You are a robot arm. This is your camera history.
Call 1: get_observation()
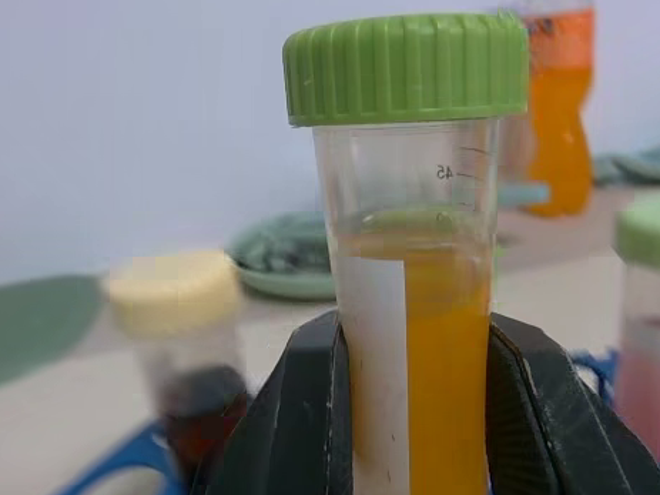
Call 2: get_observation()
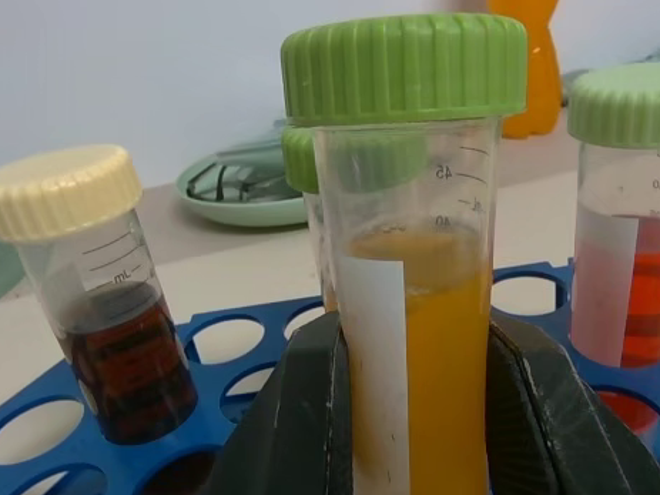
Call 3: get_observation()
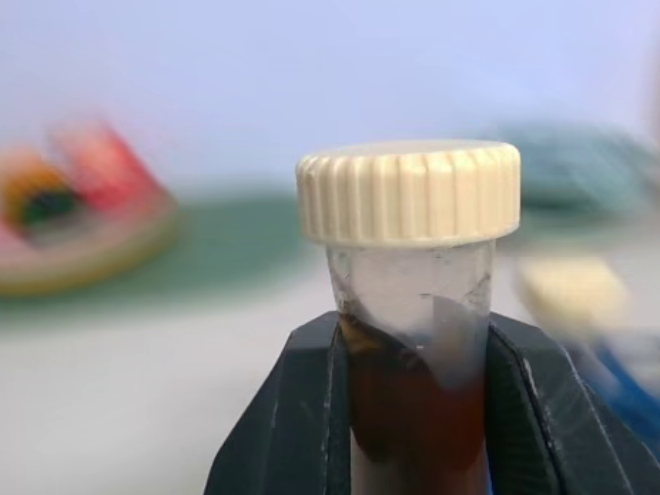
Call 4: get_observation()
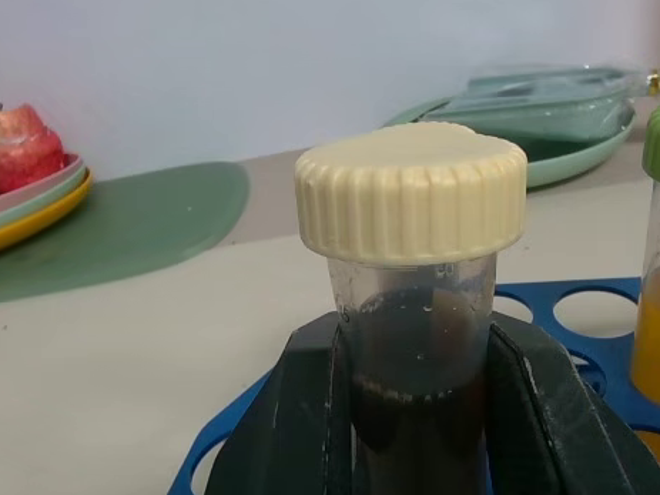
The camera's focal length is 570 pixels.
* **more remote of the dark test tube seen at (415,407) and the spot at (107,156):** The spot at (107,156)
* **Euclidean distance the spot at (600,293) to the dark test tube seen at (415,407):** 146mm
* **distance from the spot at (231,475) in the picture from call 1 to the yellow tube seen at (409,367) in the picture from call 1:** 30mm
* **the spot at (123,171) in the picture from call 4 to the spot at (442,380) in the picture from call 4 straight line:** 525mm
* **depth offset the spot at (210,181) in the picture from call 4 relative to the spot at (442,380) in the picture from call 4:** 420mm
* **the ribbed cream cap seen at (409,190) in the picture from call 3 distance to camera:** 71mm
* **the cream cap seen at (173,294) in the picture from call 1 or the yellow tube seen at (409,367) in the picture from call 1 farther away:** The cream cap
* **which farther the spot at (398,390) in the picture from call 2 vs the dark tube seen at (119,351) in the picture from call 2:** The dark tube seen at (119,351) in the picture from call 2
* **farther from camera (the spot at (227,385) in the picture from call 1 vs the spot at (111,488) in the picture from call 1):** The spot at (111,488) in the picture from call 1
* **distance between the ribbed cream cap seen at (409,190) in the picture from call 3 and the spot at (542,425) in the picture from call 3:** 33mm
